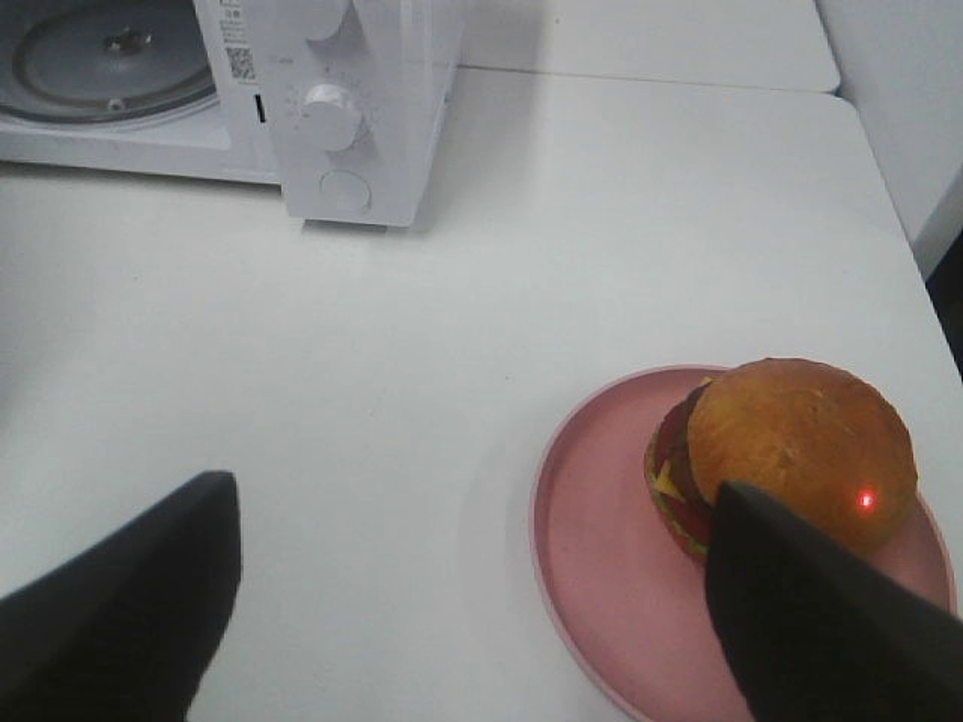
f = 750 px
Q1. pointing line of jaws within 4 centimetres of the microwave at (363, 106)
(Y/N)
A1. N

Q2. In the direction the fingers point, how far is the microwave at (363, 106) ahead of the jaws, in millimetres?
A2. 388 millimetres

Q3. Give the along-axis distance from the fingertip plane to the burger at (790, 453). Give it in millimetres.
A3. 177 millimetres

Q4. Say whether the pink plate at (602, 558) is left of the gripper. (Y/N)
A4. N

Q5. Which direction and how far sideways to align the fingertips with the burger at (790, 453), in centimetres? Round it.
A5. 13 centimetres right

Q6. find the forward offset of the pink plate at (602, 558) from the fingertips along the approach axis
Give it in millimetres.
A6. 212 millimetres

